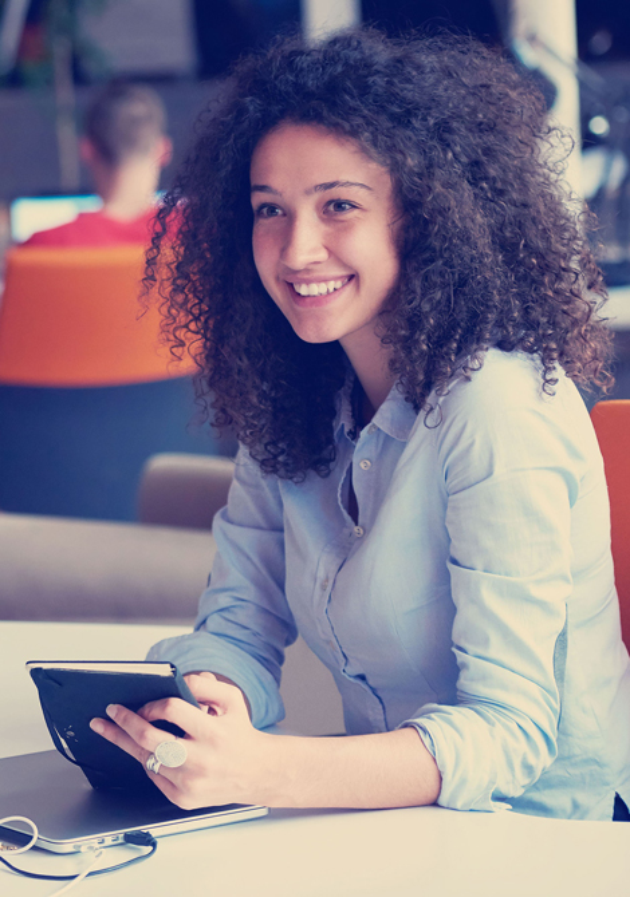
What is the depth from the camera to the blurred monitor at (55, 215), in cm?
571.7
